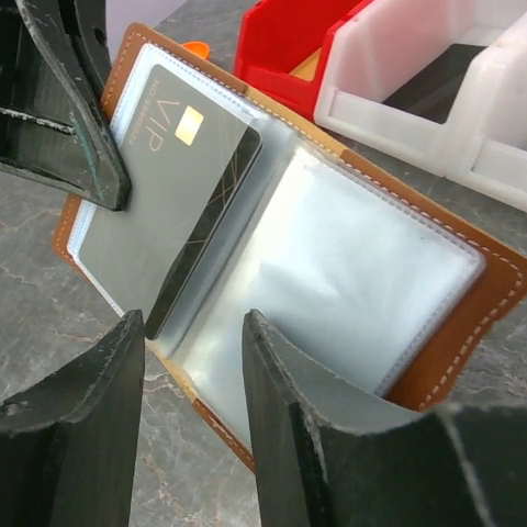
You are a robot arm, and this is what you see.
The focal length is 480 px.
Test item: indicate whether the card holder at (383, 282) is located left or right of the gripper.
right
Is the leather at (506, 280) left or right of the gripper, and by how much? I need it in centimetres.
8.1 right
